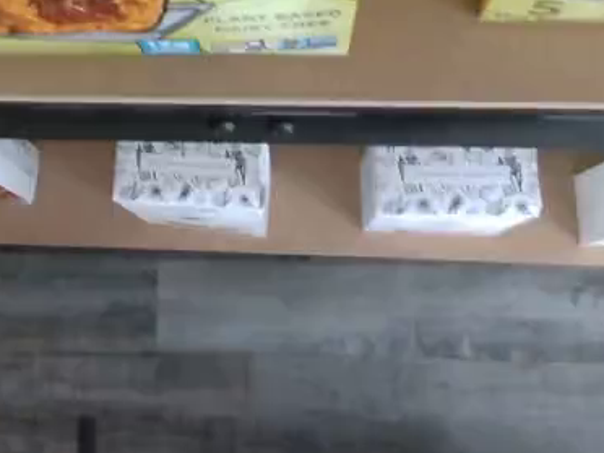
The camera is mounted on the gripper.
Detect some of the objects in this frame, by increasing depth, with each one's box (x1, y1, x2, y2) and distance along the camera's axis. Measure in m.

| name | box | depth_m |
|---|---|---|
| white patterned box | [362, 146, 542, 235] | 0.769 |
| white patterned box | [114, 141, 271, 237] | 0.788 |

